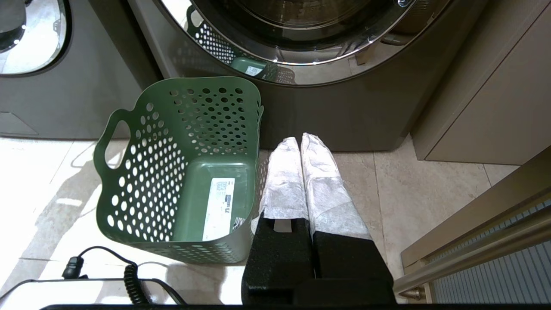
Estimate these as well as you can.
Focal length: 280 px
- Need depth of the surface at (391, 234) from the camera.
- Roughly 73.9 cm from the viewpoint.
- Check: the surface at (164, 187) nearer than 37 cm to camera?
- no
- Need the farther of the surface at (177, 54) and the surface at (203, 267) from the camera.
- The surface at (203, 267) is the more distant one.
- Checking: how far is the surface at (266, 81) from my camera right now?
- It's roughly 62.7 cm from the lens.
